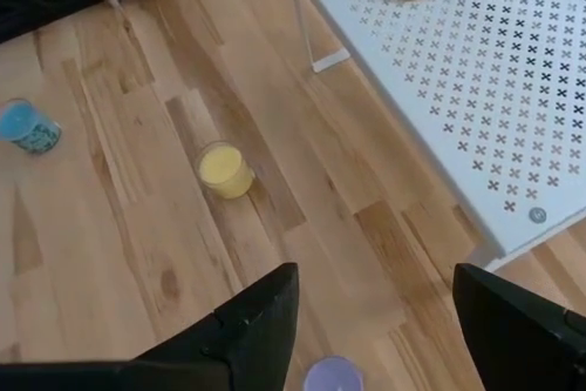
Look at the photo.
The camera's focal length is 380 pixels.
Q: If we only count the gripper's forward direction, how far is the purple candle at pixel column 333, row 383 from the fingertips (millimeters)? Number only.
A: 145
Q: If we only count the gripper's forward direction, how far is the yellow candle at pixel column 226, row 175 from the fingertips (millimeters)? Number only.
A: 272
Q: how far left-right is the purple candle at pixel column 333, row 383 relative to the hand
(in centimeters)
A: 2.0 left
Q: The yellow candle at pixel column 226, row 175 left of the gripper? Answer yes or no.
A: yes
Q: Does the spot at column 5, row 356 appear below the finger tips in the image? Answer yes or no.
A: yes
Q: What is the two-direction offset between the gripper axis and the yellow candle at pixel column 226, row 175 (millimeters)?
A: 130 left, 42 down
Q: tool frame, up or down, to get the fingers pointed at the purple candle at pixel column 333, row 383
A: down
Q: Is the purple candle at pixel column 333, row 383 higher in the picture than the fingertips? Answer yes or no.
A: no
